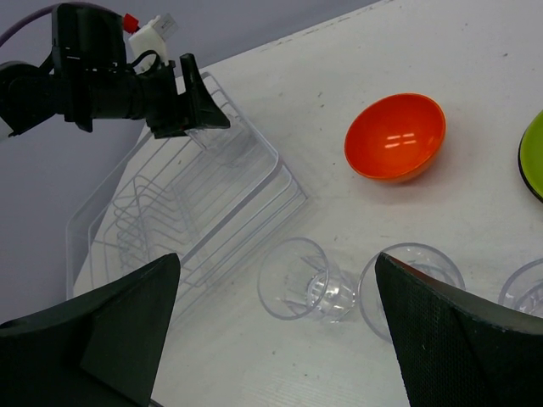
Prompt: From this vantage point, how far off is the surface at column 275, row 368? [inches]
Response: Somewhere near 15.6 in.

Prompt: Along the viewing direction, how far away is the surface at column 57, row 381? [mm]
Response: 66 mm from the camera.

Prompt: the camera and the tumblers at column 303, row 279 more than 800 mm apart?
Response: no

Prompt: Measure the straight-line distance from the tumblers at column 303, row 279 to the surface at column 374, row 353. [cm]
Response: I'd say 12.3 cm.

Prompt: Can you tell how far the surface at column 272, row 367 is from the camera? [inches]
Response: About 15.7 in from the camera.

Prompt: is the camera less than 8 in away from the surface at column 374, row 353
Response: no

